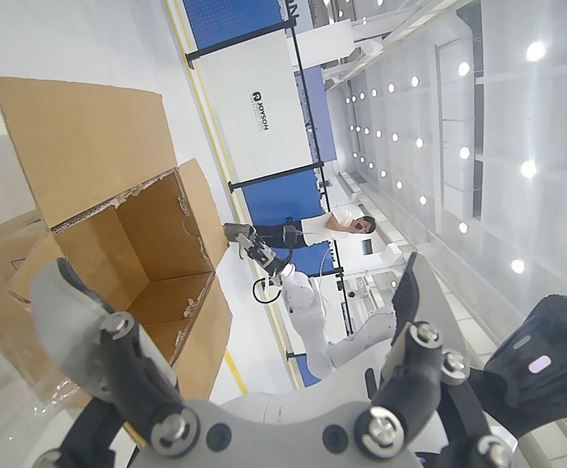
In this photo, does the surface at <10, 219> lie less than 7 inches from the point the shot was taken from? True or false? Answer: False
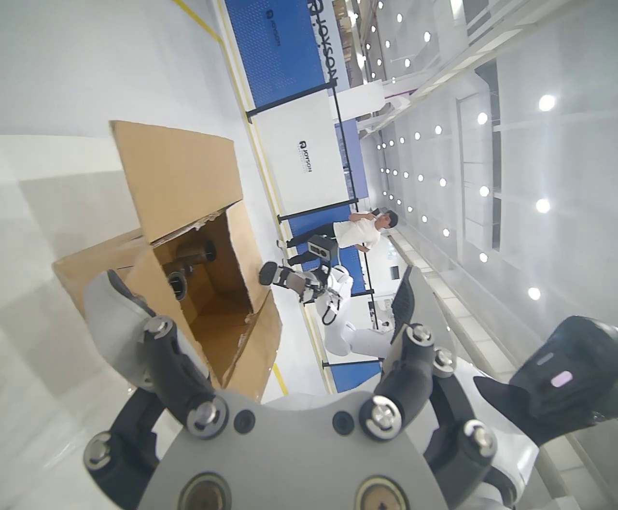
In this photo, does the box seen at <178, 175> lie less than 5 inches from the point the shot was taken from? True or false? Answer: False
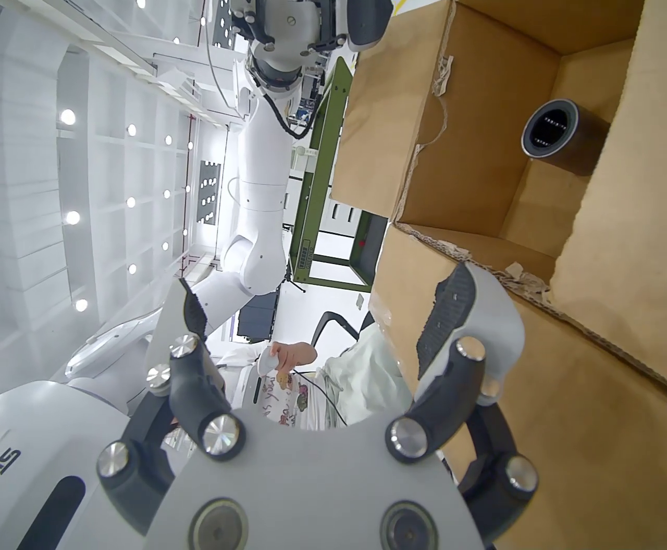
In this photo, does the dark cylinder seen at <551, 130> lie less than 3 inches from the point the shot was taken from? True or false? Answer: False
